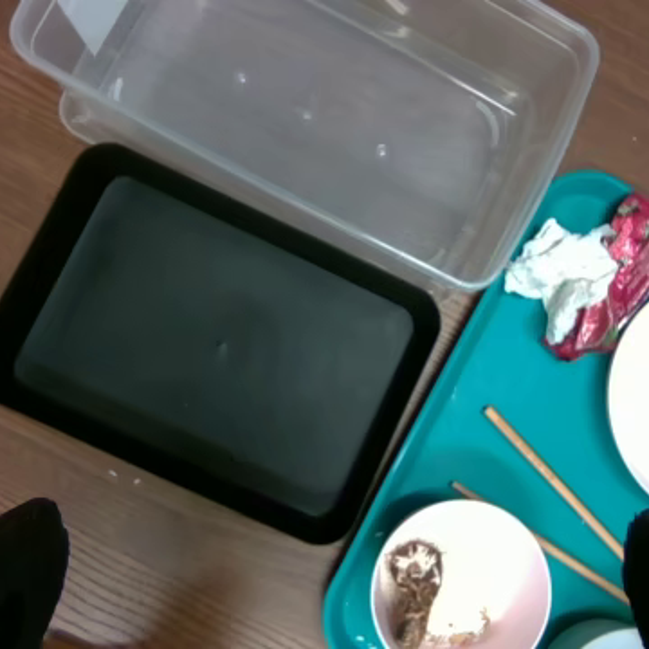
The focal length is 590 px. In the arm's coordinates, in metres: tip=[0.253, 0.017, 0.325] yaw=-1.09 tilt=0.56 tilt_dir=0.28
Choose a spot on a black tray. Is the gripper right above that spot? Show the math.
Black tray: at (195, 339)
Where the gripper would land: (288, 417)
Offset right in the image ≈ -0.068 m
Offset up in the image ≈ 0.054 m
Image right, in the arm's axes = (cos(yaw), sin(yaw)) = (cos(-1.09), sin(-1.09)) = (0.462, -0.887)
Image up, in the arm's axes = (-sin(yaw), cos(yaw)) = (0.887, 0.462)
Move = offset right × image right + offset up × image up = -0.068 × (0.462, -0.887) + 0.054 × (0.887, 0.462) = (0.016, 0.085) m
Goal = tip + move = (0.253, 0.017) + (0.016, 0.085) = (0.269, 0.102) m
Distance to move = √(0.016² + 0.085²) = 0.086 m
Lined up (within 0.02 m)? 0.086 ≥ 0.02, so no
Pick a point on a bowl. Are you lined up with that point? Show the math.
Bowl: at (496, 570)
Where the gripper would land: (288, 417)
Offset right in the image ≈ 0.146 m
Offset up in the image ≈ -0.104 m
Image right, in the arm's axes = (cos(yaw), sin(yaw)) = (cos(-1.09), sin(-1.09)) = (0.462, -0.887)
Image up, in the arm's axes = (-sin(yaw), cos(yaw)) = (0.887, 0.462)
Move = offset right × image right + offset up × image up = 0.146 × (0.462, -0.887) + (-0.104) × (0.887, 0.462) = (-0.025, -0.178) m
Goal = tip + move = (0.253, 0.017) + (-0.025, -0.178) = (0.228, -0.161) m
Distance to move = √((-0.025)² + (-0.178)²) = 0.180 m
Lined up (within 0.02 m)? 0.180 ≥ 0.02, so no
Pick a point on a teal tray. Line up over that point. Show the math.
Teal tray: at (503, 372)
Where the gripper would land: (288, 417)
Offset right in the image ≈ 0.161 m
Offset up in the image ≈ 0.034 m
Image right, in the arm's axes = (cos(yaw), sin(yaw)) = (cos(-1.09), sin(-1.09)) = (0.462, -0.887)
Image up, in the arm's axes = (-sin(yaw), cos(yaw)) = (0.887, 0.462)
Move = offset right × image right + offset up × image up = 0.161 × (0.462, -0.887) + 0.034 × (0.887, 0.462) = (0.105, -0.127) m
Goal = tip + move = (0.253, 0.017) + (0.105, -0.127) = (0.358, -0.110) m
Distance to move = √(0.105² + (-0.127)²) = 0.165 m
Lined up to begin with (within 0.02 m)? 0.165 ≥ 0.02, so no
